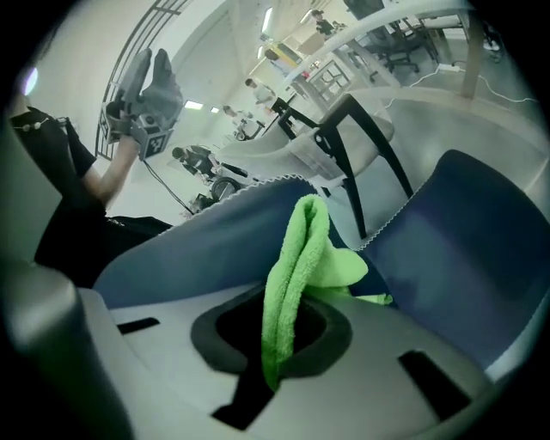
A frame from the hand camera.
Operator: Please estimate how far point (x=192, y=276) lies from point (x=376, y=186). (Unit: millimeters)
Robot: 894 mm
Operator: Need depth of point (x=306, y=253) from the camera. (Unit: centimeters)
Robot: 8.2 cm
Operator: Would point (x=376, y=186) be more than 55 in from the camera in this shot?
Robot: no
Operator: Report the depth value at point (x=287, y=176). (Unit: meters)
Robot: 0.155 m
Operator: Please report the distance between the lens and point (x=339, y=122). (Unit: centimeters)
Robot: 23.4 cm
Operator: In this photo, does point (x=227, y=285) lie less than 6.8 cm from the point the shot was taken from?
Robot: no
